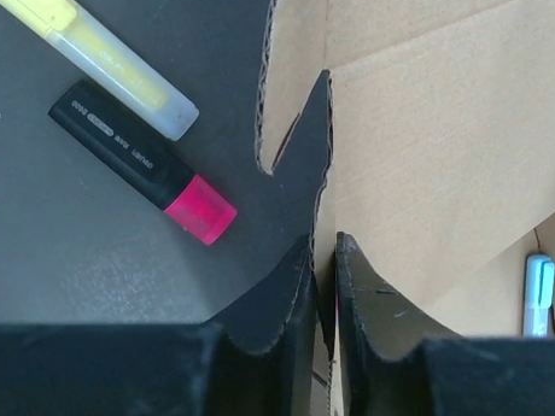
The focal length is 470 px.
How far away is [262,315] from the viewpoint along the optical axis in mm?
85

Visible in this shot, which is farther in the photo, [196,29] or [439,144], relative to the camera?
[196,29]

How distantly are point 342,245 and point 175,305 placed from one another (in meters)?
0.172

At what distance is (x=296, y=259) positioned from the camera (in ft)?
0.389

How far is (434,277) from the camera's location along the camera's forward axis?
246mm

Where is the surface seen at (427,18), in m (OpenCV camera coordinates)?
(0.048, -0.061, 0.145)

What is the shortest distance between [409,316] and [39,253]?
0.707 feet

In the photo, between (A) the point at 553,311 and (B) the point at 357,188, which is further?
(A) the point at 553,311

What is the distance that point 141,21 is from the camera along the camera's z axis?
251 mm

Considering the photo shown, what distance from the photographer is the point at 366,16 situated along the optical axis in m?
0.132

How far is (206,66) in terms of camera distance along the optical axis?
26.9 cm

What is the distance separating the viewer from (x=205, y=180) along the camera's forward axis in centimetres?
27.6

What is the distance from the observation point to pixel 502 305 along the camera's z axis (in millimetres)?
397

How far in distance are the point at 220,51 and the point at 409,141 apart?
144 mm

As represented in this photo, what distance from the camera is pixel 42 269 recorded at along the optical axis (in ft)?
0.810

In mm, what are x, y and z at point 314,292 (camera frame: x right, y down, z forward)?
(9, 20, 112)

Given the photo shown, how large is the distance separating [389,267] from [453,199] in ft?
0.144

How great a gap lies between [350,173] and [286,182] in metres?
0.140

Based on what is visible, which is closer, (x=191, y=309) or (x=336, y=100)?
(x=336, y=100)

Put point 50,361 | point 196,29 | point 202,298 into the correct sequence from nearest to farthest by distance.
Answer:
point 50,361 → point 196,29 → point 202,298

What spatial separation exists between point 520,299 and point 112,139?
363 millimetres

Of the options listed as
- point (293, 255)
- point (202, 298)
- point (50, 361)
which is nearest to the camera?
point (50, 361)

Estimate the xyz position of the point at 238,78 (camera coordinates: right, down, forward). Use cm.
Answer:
(-2.3, -7.6, 27.7)
